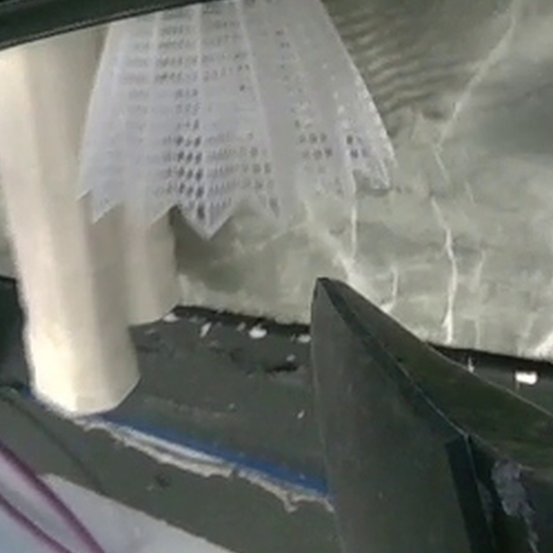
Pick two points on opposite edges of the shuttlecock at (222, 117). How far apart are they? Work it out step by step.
Real size ≈ 5.7 cm
Opposite edges: (84, 142), (368, 91)
Size in pixels = √((368 − 84)² + (142 − 91)²) = 289 px
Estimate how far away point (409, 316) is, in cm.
20.6
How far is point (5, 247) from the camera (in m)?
0.34
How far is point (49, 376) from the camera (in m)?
0.23
